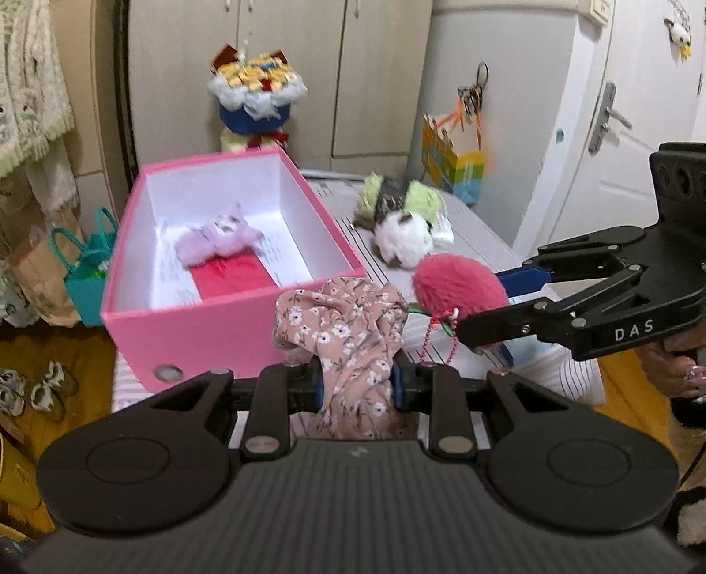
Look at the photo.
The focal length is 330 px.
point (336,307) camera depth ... 5 inches
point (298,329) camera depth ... 5 inches
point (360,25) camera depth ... 35 inches
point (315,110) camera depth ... 41 inches
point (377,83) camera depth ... 42 inches
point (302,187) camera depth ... 15 inches
